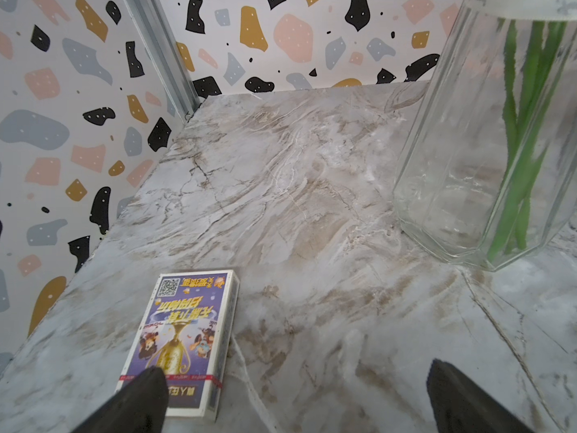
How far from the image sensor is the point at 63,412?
0.176m

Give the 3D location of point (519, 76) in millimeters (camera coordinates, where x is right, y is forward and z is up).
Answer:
(101, 118, 58)

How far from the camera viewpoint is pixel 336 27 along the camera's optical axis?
375 mm

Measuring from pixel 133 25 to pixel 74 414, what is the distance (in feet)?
1.494

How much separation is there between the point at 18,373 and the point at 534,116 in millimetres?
349

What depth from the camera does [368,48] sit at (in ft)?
1.263

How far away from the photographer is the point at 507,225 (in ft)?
0.534

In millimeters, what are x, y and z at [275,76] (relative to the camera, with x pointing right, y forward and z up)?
(-19, 429, 203)

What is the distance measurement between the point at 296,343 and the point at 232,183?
7.06 inches

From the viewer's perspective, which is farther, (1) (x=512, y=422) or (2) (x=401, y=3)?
(2) (x=401, y=3)

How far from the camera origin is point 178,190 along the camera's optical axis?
31.0 centimetres

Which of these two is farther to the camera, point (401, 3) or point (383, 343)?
point (401, 3)

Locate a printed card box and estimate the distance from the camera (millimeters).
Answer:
[183, 341], 176 millimeters

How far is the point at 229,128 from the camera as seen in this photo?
38.2cm

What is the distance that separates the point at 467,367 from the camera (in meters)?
0.152

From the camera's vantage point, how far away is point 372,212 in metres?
0.241

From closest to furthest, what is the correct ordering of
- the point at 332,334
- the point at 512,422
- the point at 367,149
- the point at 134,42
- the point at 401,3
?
the point at 512,422
the point at 332,334
the point at 367,149
the point at 401,3
the point at 134,42

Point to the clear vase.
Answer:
(502, 139)

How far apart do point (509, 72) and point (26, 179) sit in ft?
1.330
